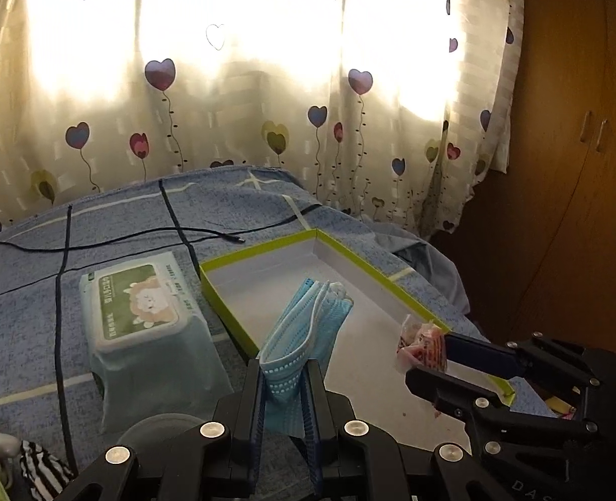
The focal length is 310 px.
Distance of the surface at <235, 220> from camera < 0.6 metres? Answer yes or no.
Yes
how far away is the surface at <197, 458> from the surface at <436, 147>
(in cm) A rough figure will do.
92
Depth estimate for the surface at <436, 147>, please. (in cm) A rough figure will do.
81
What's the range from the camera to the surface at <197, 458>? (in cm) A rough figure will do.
6
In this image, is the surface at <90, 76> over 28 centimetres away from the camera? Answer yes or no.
Yes
